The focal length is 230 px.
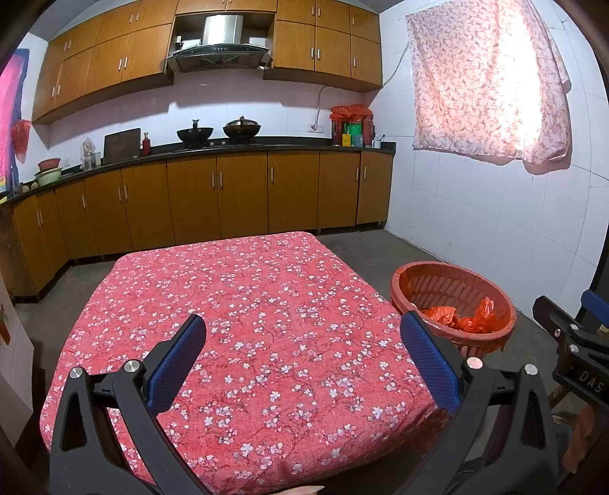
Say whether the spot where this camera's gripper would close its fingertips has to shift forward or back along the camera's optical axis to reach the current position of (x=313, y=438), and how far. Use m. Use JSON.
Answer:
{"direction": "forward", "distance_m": 0.032}

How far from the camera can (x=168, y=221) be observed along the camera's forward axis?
1541 millimetres

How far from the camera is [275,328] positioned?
1.016 ft

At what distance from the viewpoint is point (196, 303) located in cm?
34.8

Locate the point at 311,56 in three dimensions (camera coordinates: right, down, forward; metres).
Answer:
(0.057, -1.659, 1.552)

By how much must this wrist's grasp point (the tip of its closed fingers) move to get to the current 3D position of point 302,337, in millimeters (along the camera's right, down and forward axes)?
(-3, 82, 161)

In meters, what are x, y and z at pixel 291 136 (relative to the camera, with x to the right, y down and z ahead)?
(-0.131, -1.091, 2.143)

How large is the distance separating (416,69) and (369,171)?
106.5 cm

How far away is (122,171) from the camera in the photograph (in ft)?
4.141

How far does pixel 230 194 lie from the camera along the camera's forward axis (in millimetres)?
1638

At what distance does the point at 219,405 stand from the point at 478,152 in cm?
172.1

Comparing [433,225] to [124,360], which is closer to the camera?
[124,360]

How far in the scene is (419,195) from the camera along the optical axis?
1.756 m

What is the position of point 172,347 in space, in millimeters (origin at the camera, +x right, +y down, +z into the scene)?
(-52, 39, 76)

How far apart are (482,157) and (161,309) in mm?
1732

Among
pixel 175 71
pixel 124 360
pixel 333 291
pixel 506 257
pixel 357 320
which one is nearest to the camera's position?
pixel 124 360

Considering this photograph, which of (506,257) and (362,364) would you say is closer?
(362,364)

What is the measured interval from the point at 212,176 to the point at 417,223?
5.474ft

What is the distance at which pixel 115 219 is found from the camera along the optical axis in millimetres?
1359

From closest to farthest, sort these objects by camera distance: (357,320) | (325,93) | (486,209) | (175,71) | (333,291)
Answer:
(357,320), (333,291), (486,209), (175,71), (325,93)

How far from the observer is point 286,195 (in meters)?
1.794

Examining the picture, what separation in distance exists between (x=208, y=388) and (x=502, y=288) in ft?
5.374

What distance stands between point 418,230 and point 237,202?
148.3 cm

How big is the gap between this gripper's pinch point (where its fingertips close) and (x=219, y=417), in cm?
16.2

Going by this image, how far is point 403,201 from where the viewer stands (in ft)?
6.418

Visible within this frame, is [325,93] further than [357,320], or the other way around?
[325,93]

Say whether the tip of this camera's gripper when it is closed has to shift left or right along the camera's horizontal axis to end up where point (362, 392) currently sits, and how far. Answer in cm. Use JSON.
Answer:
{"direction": "right", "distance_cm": 6.2}
